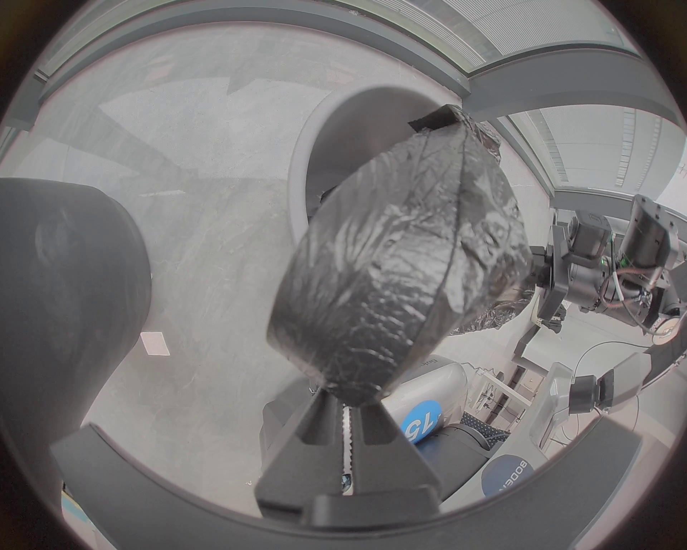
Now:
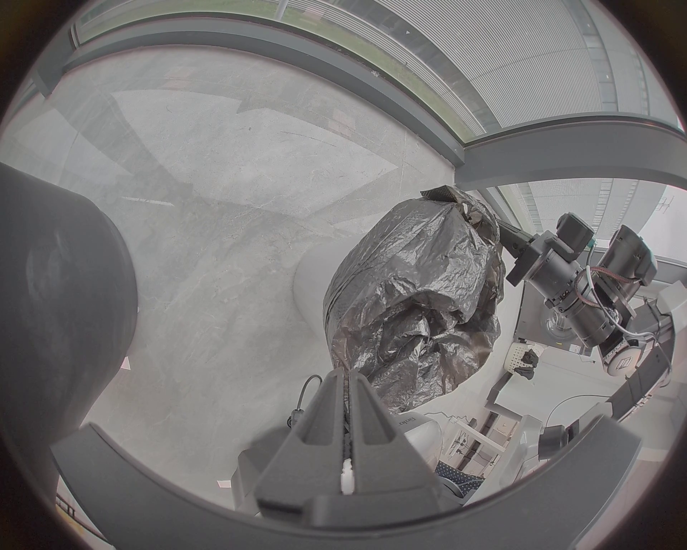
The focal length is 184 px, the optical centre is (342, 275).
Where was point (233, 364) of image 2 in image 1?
[247, 315]
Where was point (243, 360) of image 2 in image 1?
[257, 310]
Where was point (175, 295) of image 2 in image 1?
[183, 254]
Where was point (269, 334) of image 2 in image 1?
[279, 280]
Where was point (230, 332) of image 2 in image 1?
[240, 282]
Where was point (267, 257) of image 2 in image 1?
[267, 202]
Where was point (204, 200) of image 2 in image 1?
[198, 159]
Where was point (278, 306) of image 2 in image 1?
[285, 250]
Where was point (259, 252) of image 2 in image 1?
[258, 198]
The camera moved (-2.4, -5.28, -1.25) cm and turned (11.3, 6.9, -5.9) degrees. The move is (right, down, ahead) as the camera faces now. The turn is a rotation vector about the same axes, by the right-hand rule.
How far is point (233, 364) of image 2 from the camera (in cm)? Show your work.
In image 1: (247, 315)
Lens distortion: too large to triangulate
Depth by eye ≈ 30.2 cm
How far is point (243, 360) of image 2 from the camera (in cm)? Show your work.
In image 1: (257, 310)
Lens distortion: too large to triangulate
Depth by eye ≈ 31.1 cm
